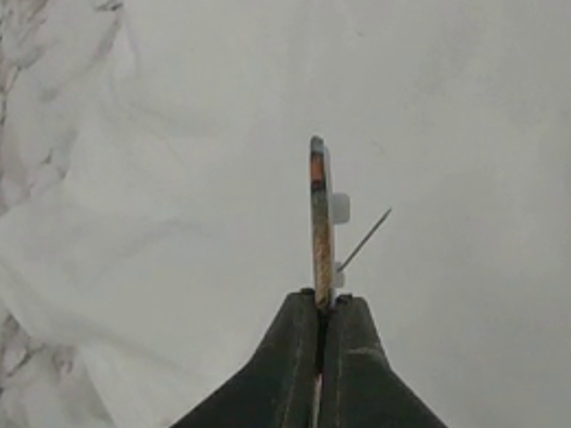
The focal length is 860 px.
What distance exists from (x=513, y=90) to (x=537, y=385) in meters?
0.083

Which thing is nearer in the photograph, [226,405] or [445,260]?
[226,405]

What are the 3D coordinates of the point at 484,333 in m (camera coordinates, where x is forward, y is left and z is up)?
(0.246, -0.058, -0.035)

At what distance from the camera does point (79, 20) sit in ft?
1.261

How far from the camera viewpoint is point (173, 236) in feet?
1.142

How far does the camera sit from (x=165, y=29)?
338 mm

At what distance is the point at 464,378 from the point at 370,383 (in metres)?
0.161

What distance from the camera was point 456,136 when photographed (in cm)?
24.7

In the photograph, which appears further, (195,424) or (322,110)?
(322,110)

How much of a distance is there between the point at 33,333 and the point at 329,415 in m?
0.361

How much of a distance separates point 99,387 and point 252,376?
1.020 feet

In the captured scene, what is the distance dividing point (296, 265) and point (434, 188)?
66 mm

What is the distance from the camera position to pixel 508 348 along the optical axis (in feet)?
0.789

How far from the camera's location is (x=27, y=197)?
1.418 ft

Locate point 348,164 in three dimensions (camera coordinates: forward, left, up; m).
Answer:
(0.278, -0.021, 0.016)

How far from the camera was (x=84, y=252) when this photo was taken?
0.390 metres

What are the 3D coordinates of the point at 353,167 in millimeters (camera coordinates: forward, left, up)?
(278, -22, 15)

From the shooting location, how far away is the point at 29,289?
412 millimetres

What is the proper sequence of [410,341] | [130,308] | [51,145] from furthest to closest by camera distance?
[51,145] → [130,308] → [410,341]

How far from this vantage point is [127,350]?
37.9cm

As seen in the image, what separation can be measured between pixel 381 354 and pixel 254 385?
0.021 meters

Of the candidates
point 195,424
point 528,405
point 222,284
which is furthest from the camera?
point 222,284

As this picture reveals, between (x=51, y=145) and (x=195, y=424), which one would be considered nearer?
(x=195, y=424)
